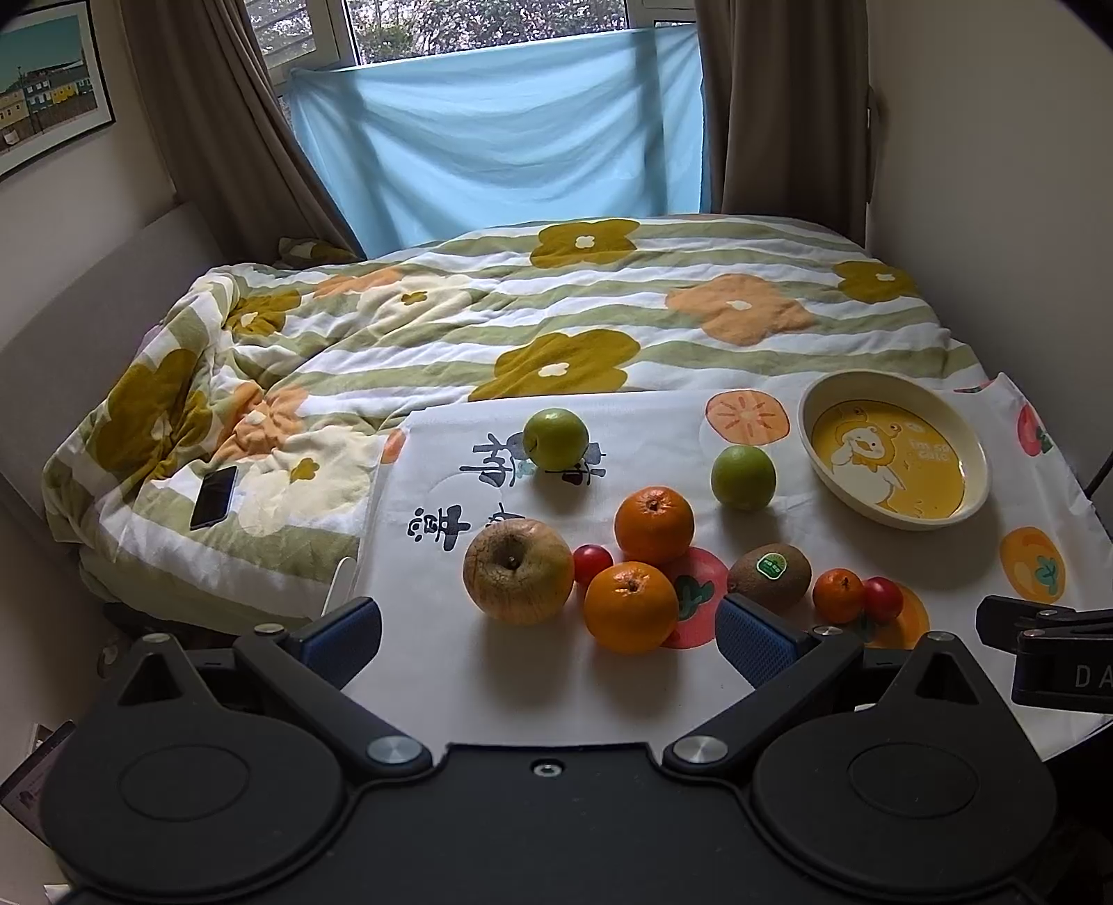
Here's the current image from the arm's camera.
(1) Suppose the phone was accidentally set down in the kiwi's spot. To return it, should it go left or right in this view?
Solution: left
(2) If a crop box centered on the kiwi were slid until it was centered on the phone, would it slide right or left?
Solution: left
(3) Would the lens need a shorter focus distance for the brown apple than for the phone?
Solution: yes
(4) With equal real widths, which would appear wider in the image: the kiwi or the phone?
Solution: the kiwi
